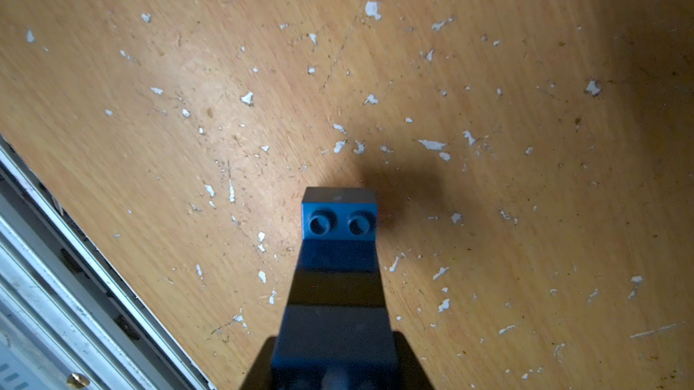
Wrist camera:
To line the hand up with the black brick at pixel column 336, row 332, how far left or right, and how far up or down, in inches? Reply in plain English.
To center the black brick at pixel column 336, row 332 on the tool axis, the gripper moves 0.1 inches right and 0.6 inches up.
